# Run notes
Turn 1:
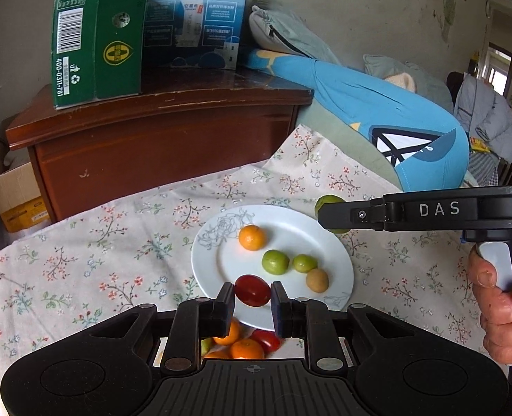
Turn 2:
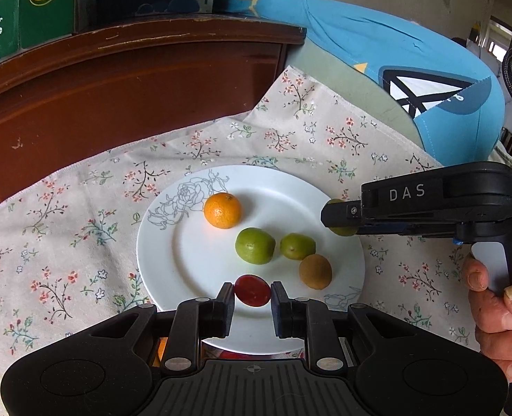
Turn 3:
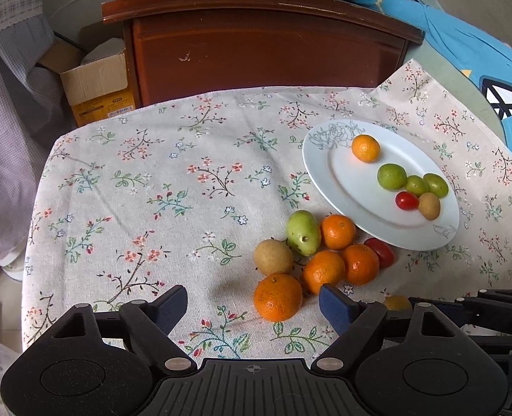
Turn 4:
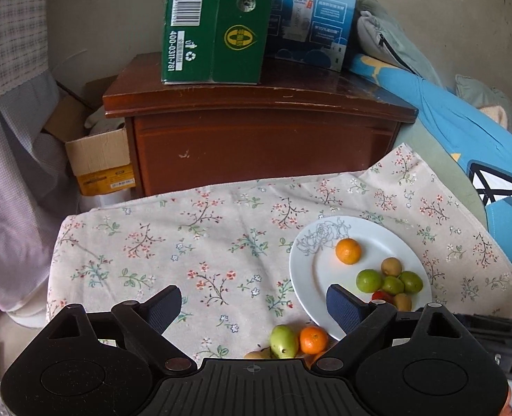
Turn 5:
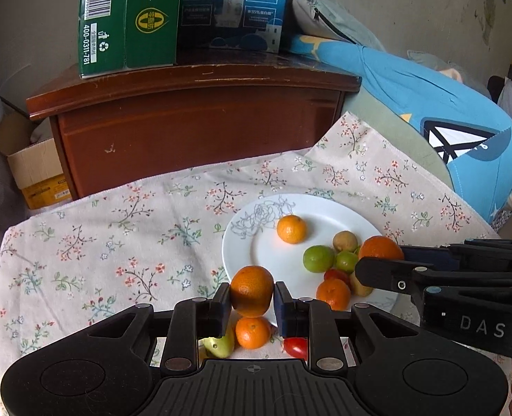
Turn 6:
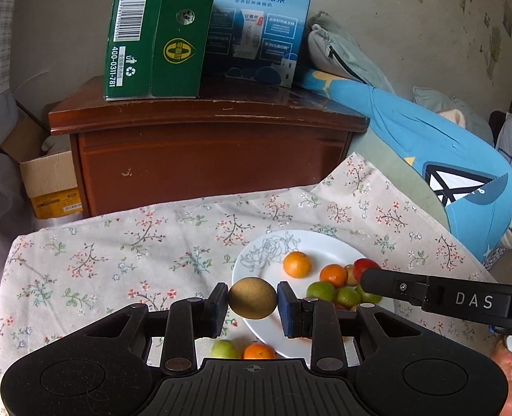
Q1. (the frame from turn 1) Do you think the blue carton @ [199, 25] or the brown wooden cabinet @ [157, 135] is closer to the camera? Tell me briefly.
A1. The brown wooden cabinet is closest.

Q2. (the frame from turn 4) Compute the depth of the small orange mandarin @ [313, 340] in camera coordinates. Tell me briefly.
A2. About 8.5 inches.

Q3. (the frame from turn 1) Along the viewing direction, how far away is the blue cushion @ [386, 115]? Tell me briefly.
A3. It's roughly 13.2 inches from the lens.

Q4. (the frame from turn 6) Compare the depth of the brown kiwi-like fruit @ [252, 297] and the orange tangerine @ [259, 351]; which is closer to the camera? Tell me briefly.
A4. I'd say the brown kiwi-like fruit.

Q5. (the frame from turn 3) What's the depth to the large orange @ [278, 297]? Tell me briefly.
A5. The large orange @ [278, 297] sits about 5.9 inches away.

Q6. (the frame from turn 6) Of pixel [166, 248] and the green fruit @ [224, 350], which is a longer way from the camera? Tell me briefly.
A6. Looks like pixel [166, 248].

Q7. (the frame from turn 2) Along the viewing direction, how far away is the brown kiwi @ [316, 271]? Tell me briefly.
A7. Somewhere near 7.6 inches.

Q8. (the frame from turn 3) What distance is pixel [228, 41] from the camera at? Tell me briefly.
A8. Roughly 11.0 inches.

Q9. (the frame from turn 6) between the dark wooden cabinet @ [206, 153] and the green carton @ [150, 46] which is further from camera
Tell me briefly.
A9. The dark wooden cabinet is deeper.

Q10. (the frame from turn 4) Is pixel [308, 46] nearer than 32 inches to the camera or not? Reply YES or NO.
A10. YES

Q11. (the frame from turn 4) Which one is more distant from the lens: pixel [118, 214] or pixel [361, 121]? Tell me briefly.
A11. Pixel [361, 121], I'd say.

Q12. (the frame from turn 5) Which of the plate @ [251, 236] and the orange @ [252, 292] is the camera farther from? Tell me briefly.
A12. The plate, it's more distant.

